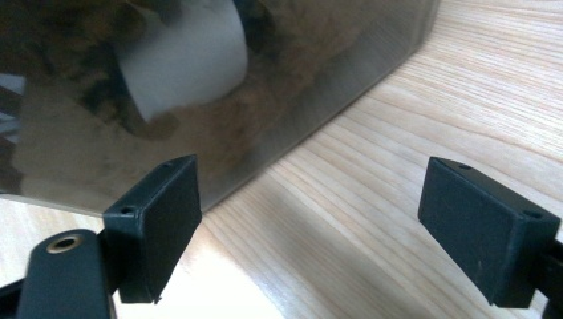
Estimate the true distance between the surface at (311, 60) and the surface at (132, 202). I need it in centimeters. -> They're about 9.1 cm apart.
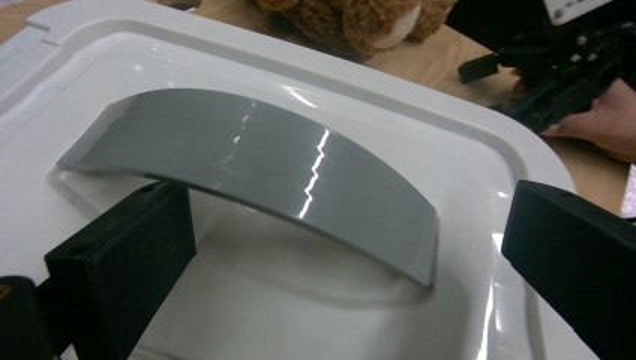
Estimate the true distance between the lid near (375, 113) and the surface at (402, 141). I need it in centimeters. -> They're about 2.2 cm apart.
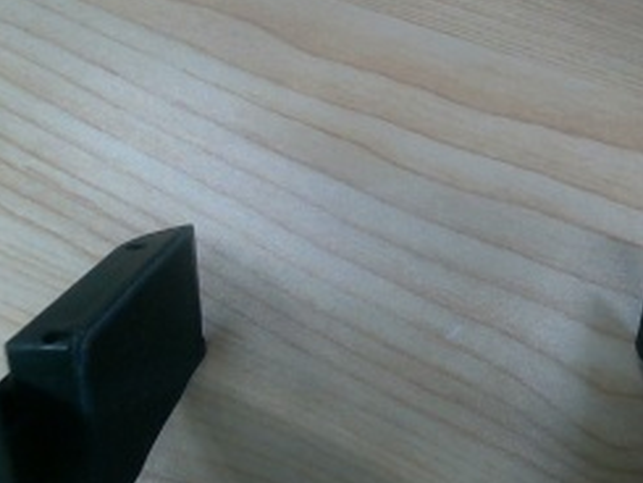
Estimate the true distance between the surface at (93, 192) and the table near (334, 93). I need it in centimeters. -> They're about 5.7 cm apart.
